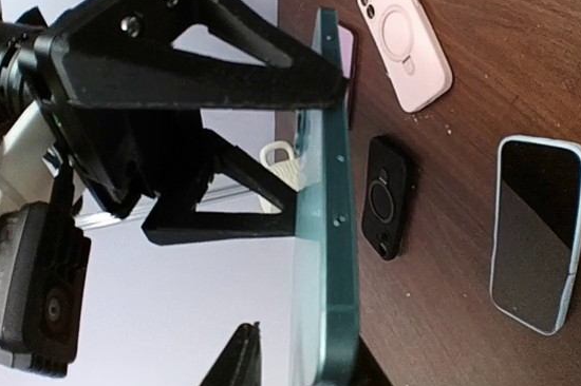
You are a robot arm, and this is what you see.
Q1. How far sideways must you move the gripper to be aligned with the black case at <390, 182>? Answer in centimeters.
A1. Right: 10.7 cm

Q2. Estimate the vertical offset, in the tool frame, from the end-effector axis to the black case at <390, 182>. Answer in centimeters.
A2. Down: 10.3 cm

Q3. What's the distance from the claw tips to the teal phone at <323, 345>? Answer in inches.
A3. Around 1.5 in

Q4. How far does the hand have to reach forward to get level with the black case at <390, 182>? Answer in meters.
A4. Around 0.283 m

